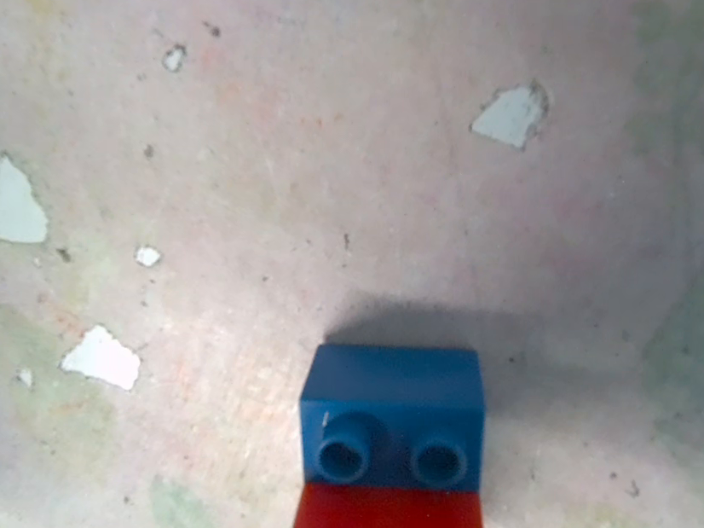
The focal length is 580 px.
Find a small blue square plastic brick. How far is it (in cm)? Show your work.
Position in the image: (389, 402)
Edge pixels: (300, 413), (484, 421)
Apparent size = √((484 - 300)² + (421 - 413)²) = 184 px
Physical size ≈ 3.1 cm
Depth = focal length × physical size / apparent size = 580 × 3.1 / 184 = 9.8 cm
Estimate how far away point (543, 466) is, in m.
0.12
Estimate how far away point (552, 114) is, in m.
0.10
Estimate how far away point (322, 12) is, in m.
0.10
